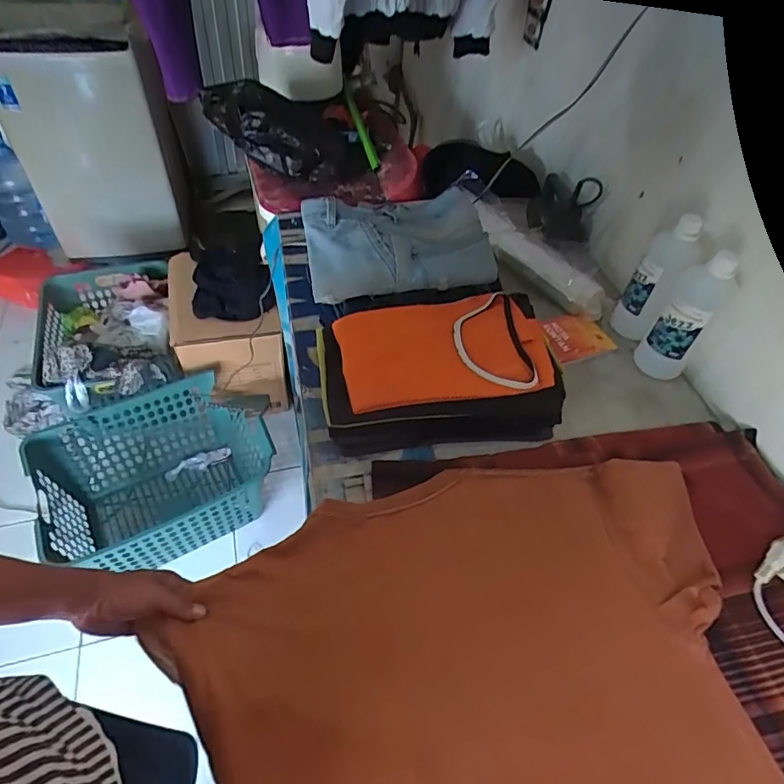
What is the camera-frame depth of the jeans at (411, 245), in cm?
85.6
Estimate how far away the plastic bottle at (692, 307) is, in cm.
84.0
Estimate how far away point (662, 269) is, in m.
0.853
